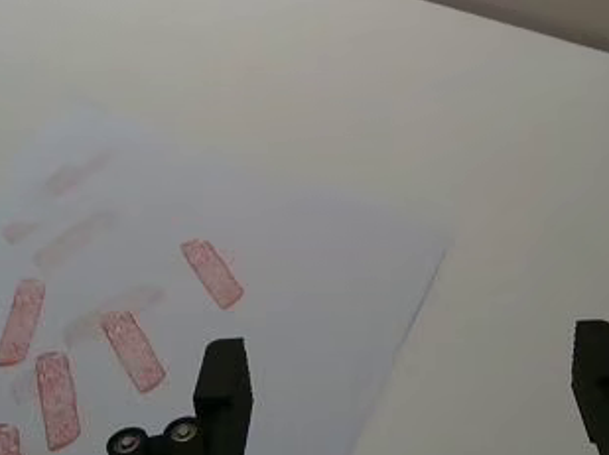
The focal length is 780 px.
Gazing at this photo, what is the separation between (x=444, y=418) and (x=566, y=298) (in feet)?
0.237

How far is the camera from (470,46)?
40.3 cm

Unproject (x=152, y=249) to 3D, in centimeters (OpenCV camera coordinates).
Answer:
(-6.5, 0.9, 34.9)

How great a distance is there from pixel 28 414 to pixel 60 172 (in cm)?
11.7

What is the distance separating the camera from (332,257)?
1.106ft

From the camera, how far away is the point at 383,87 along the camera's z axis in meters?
0.391

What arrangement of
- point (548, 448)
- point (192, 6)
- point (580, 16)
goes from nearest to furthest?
1. point (548, 448)
2. point (580, 16)
3. point (192, 6)

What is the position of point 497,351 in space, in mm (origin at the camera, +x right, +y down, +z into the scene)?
(76, 49, 305)

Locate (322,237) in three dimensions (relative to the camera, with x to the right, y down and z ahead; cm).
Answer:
(0.9, 0.4, 34.3)

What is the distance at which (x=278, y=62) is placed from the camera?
0.409m

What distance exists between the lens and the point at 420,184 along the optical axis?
0.353 m

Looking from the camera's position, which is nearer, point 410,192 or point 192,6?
point 410,192

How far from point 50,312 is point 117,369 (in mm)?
41

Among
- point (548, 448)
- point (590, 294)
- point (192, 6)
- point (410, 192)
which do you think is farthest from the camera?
point (192, 6)

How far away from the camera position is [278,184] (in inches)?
14.23

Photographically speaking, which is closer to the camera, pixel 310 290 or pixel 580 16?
pixel 310 290

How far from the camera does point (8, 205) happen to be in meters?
0.369

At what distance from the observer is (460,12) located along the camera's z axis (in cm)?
41.9

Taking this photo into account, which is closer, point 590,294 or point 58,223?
point 590,294

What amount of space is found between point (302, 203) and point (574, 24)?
0.602ft

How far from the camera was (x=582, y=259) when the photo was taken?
32.3 centimetres

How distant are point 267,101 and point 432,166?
3.65 inches

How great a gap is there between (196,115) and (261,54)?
2.04 inches
